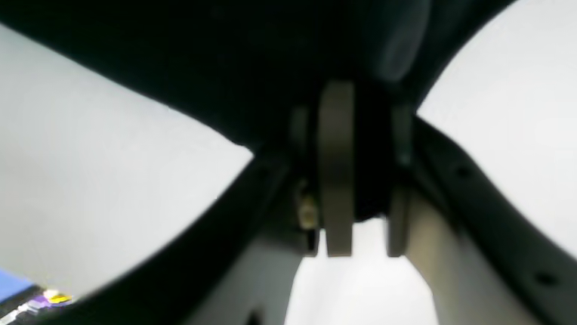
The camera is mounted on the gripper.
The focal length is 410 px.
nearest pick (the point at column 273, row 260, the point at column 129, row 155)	The point at column 273, row 260
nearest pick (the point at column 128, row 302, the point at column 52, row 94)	The point at column 128, row 302
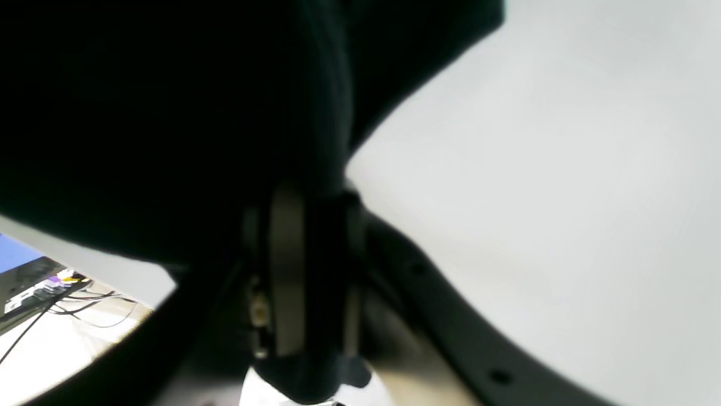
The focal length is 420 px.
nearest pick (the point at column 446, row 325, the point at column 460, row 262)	The point at column 446, row 325
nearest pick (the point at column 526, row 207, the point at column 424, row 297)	The point at column 424, row 297
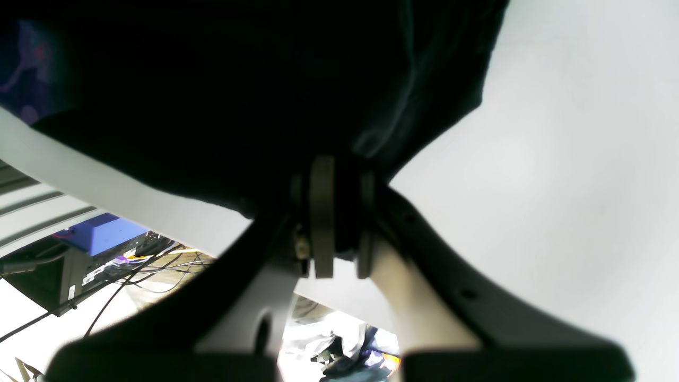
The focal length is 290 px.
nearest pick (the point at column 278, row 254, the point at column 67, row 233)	The point at column 278, row 254
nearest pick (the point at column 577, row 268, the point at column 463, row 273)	The point at column 463, row 273
